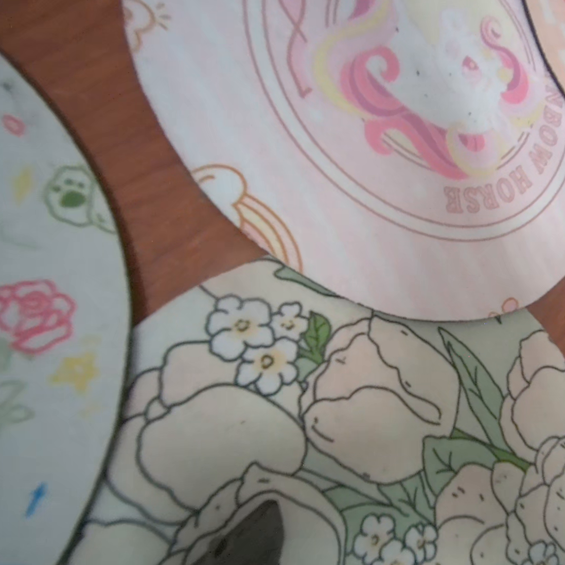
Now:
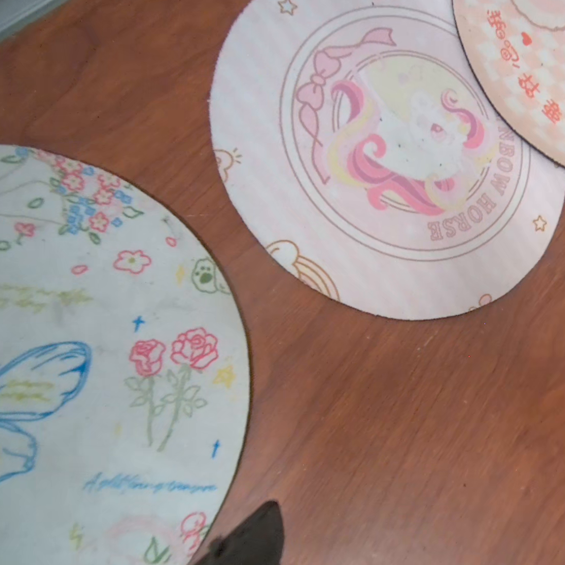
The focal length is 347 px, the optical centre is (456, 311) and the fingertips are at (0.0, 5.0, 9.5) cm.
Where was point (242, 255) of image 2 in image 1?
[148, 176]
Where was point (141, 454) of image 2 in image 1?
out of view
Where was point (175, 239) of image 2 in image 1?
[23, 122]
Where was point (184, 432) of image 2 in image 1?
out of view
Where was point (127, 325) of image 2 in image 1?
out of view
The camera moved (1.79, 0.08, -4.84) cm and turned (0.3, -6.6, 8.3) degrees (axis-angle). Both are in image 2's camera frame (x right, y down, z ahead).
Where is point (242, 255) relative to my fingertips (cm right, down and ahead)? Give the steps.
Match in image 1: (148, 176)
Lens distortion: small
Without the rotation = (148, 176) rotated by (-0.3, 6.6, -8.3) degrees = (199, 229)
Parallax in x = 199 - 242 = -43 px
Pixels from centre = 199 - 456 = -257 px
Depth = (focal length · move right - pixels from centre · move ahead) / parallax = (347 · 1.79 - (-257) · (-4.84)) / (-43) = (621.13 - 1243.88) / (-43) = -622.75 / (-43) = 14.5 cm
Right of the camera = (x - centre x) · depth / focal length = (242 - 456) · 14.5 / 347 = -8.9 cm
Down from the camera = (y - centre y) · depth / focal length = (255 - 311) · 14.5 / 347 = -2.3 cm
From the fingertips = (right, down, depth) - fingertips = (-8.9, -2.3, 14.5) - (0.0, 5.0, 9.5) = (-8.9, -7.3, 5.0) cm
Would closing now pinch that exact spot? no
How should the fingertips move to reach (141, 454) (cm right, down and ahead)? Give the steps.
Match in image 1: out of view, so can't triangulate
Depth ≈ 12.8 cm
Right of the camera ≈ -11.7 cm
Down from the camera ≈ 4.9 cm
From the fingertips = (right, down, depth) - fingertips = (-11.7, 4.9, 12.8) - (0.0, 5.0, 9.5) = (-11.7, -0.1, 3.3) cm
Would closing now pinch that exact spot? no
